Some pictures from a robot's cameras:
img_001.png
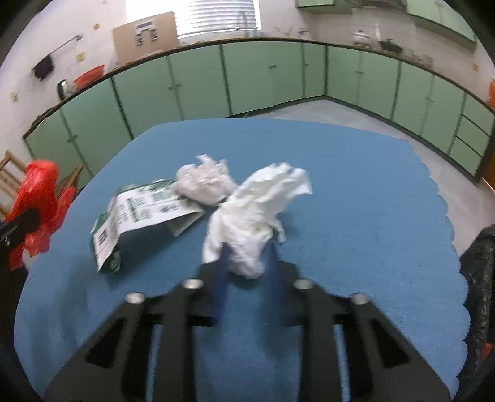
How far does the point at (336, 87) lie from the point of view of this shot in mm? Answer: ~1747 millimetres
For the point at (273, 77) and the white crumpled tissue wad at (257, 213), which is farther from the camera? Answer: the point at (273, 77)
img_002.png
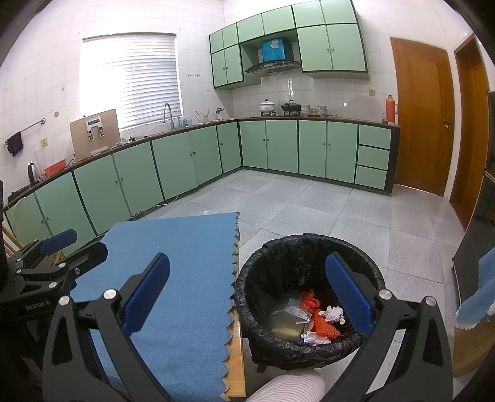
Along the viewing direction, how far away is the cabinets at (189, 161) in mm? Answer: ~2040 millimetres
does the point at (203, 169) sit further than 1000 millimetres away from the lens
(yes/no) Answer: yes
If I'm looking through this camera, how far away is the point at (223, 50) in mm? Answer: ~2127 millimetres
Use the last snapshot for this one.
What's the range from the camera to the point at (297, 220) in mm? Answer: ~1493 millimetres
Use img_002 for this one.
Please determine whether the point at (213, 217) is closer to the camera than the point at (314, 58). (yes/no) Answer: yes
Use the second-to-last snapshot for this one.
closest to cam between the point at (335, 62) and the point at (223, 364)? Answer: the point at (223, 364)
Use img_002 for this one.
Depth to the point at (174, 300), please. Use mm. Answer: ~360 millimetres
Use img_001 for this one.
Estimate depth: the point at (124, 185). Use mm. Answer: ~238 millimetres
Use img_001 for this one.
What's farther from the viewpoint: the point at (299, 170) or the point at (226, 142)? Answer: the point at (226, 142)
